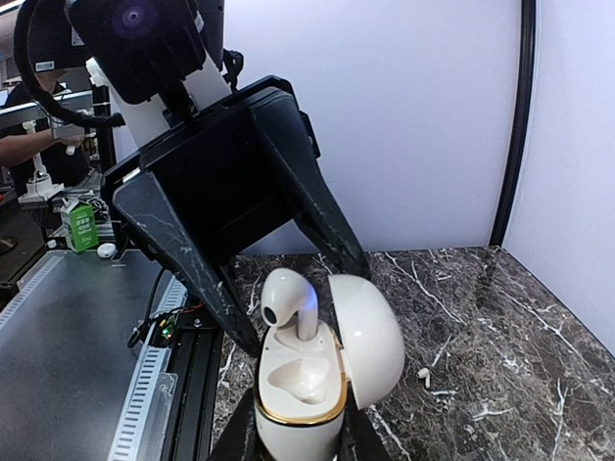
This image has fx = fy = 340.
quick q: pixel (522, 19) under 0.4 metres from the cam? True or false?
false
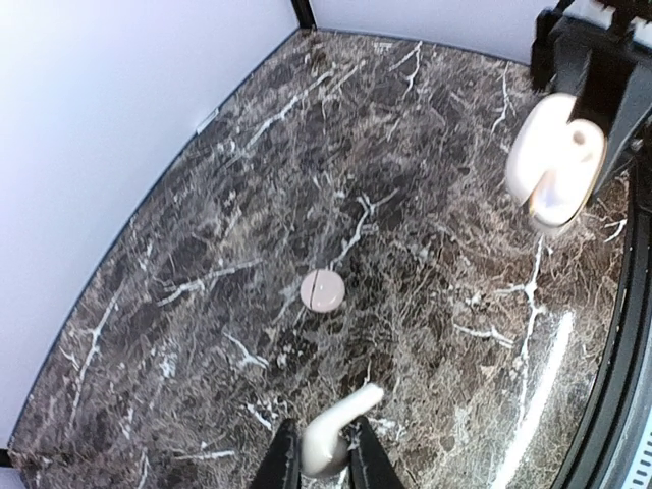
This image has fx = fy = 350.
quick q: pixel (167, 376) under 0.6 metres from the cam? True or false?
true
